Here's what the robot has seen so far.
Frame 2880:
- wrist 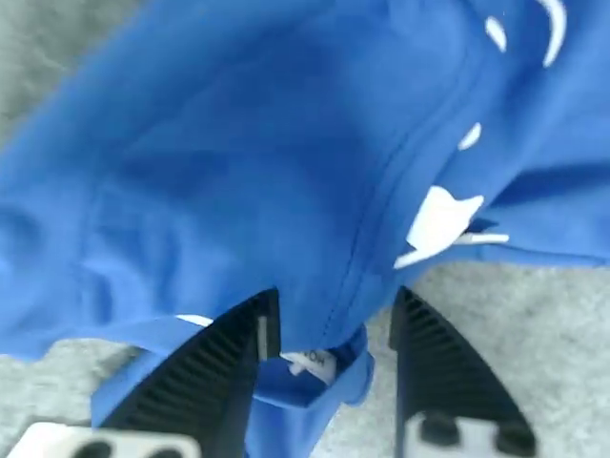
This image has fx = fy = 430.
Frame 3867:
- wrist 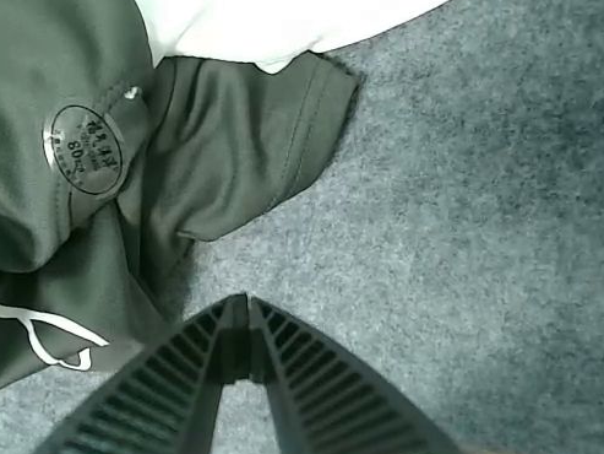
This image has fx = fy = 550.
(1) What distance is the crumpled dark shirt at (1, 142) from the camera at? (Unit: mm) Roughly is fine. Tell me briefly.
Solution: About 180 mm from the camera.
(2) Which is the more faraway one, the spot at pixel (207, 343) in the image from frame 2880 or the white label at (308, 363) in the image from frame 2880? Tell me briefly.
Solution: The white label at (308, 363) in the image from frame 2880.
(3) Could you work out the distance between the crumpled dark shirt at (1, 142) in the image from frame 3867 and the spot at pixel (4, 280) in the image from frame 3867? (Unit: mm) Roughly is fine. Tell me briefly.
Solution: Roughly 51 mm in a straight line.
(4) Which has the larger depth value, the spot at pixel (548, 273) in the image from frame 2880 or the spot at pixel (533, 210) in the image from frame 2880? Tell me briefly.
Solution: The spot at pixel (548, 273) in the image from frame 2880.
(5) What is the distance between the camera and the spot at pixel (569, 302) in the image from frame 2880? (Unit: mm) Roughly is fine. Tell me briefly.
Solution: I'd say 177 mm.
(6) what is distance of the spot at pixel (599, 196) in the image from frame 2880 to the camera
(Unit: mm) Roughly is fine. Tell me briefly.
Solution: 137 mm from the camera.
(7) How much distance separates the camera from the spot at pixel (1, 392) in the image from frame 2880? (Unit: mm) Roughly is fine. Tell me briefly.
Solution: Close to 182 mm.
